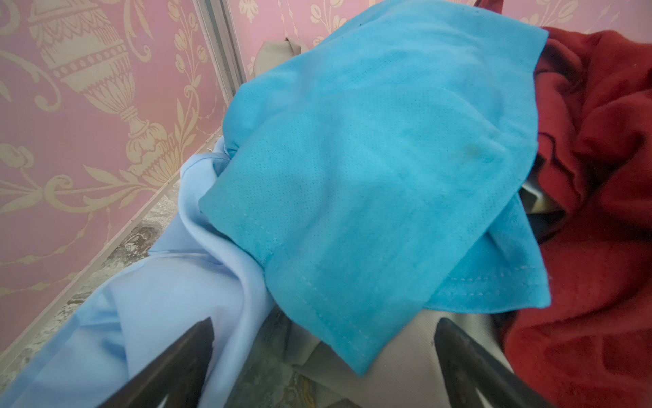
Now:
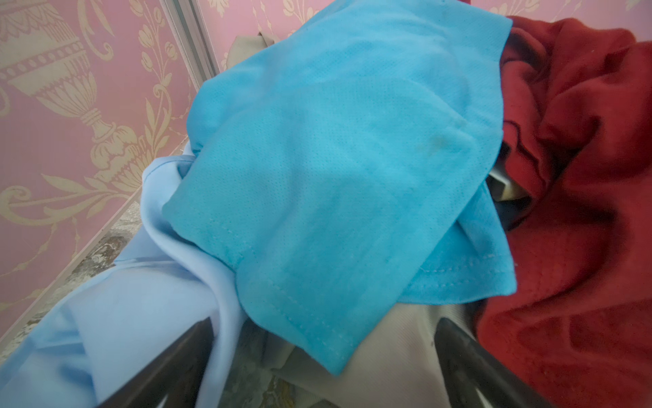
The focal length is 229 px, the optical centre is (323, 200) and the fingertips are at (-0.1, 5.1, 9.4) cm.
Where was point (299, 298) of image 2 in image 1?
[329, 296]
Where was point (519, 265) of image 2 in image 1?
[553, 279]
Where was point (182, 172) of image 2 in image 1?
[217, 169]
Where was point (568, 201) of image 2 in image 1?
[607, 217]
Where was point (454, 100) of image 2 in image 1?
[488, 110]
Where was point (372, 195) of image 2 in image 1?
[403, 200]
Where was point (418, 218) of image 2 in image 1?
[448, 225]
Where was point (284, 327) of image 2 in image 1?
[314, 323]
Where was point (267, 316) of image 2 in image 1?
[299, 310]
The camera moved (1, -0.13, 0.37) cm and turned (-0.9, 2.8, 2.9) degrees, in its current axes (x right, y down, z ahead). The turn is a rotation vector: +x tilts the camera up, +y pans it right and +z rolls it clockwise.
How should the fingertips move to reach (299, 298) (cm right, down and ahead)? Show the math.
Match in image 1: (329, 296)
Lens distortion: small
With the camera's turn undone = (329, 296) rotated by (0.9, -2.8, -2.9) degrees = (323, 292)
Parallax in x = 323 - 299 = 24 px
Pixels from centre = 323 - 323 = 0 px
Depth = (focal length * move right - pixels from centre * move ahead) / parallax = (229 * 1 - 0 * 0.37) / 24 = (229 - 0) / 24 = 229 / 24 = 9.5 cm
Right of the camera: about -1.0 cm
Down from the camera: about 3.8 cm
From the fingertips = (right, down, depth) - fingertips = (-1.0, 3.8, 9.5) - (-0.1, 5.1, 9.4) = (-0.9, -1.3, 0.1) cm
Would closing now pinch that exact spot? maybe
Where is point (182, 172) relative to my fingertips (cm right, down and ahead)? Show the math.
Match in image 1: (217, 169)
Lens distortion: small
With the camera's turn undone = (217, 169) rotated by (0.9, -2.8, -2.9) degrees = (201, 170)
Parallax in x = 201 - 182 = 19 px
Pixels from centre = 201 - 323 = -122 px
Depth = (focal length * move right - pixels from centre * move ahead) / parallax = (229 * 1 - (-122) * 0.37) / 19 = (229 - (-45.14)) / 19 = 274.14 / 19 = 14.4 cm
Right of the camera: about -8.9 cm
Down from the camera: about -1.6 cm
From the fingertips = (right, down, depth) - fingertips = (-8.9, -1.6, 14.4) - (-0.1, 5.1, 9.4) = (-8.8, -6.7, 5.0) cm
Would closing now pinch that exact spot? no
